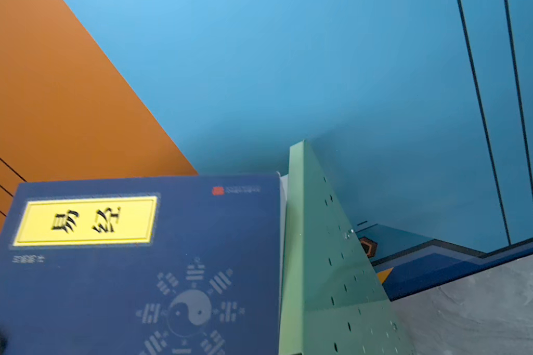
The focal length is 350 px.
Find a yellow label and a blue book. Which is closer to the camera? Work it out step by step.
Yellow label: pixel (57, 221), depth ≈ 23.2 cm
Blue book: pixel (130, 291), depth ≈ 20.0 cm
Comparison: 20.0 < 23.2
Answer: blue book
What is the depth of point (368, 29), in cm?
34.3
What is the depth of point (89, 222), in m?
0.228
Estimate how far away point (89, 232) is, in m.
0.224
